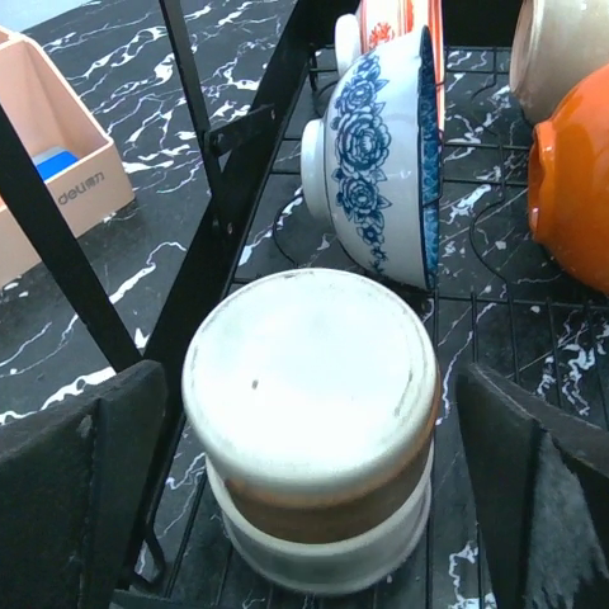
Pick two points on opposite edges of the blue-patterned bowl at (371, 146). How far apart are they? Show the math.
Real span ≈ 8.9 cm
Edge pixels: (368, 268), (373, 51)
Span in pixels = √((373 − 368)² + (268 − 51)²) = 217 px
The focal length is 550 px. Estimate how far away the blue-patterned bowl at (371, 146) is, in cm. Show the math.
Depth = focal length × real span / span in pixels = 550 × 8.9 / 217 = 22.6 cm
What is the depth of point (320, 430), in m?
0.130
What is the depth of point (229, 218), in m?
0.263
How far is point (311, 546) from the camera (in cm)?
15.6
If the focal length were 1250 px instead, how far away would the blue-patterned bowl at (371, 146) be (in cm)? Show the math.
Depth = focal length × real span / span in pixels = 1250 × 8.9 / 217 = 51.3 cm
